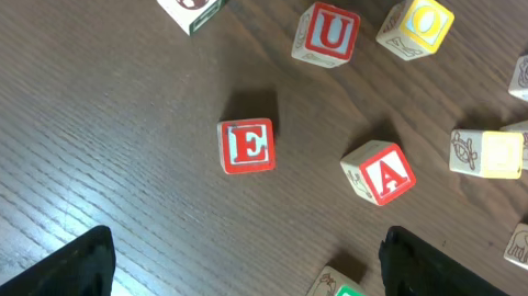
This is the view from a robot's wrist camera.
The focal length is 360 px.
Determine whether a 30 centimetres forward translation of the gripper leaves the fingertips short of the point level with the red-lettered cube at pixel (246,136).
nope
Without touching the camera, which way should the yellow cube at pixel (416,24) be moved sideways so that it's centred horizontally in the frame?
left
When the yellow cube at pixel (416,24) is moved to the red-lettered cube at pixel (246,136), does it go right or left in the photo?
left
